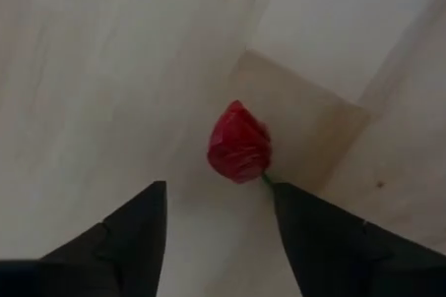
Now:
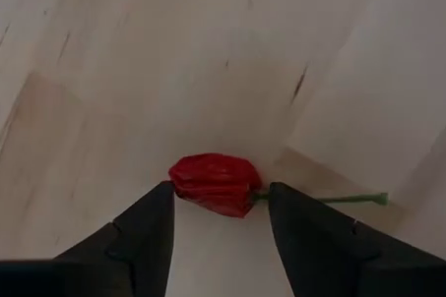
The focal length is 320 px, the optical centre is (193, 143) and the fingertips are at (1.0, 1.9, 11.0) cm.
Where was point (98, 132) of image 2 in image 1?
[56, 39]
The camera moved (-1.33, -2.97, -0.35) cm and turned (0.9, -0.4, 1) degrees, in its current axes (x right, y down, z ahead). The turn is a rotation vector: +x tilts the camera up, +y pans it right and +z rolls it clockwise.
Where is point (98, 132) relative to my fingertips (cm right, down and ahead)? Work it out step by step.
Same point in image 1: (56, 39)
Lens distortion: small
Without the rotation = (56, 39) rotated by (-0.9, 0.4, -1) degrees = (58, 47)
Shift in y = 47 − 132 = -85 px
Pixels from centre = 47 − 143 = -96 px
Depth = (focal length × move down − pixels from centre × move ahead) ÷ shift = (320 × (-2.97) − (-96) × (-0.35)) ÷ (-85) = (-950.4 − 33.6) ÷ (-85) = -984 ÷ (-85) = 11.6 cm
Right of the camera = (x − centre x) × depth ÷ focal length = (98 − 193) × 11.6 ÷ 320 = -3.4 cm
Down from the camera = (y − centre y) × depth ÷ focal length = (132 − 143) × 11.6 ÷ 320 = -0.4 cm
Offset = (right, down, depth) − fingertips = (-3.4, -0.4, 11.6) − (1.0, 1.9, 11.0) = (-4.4, -2.3, 0.6) cm
Between the fingers? no
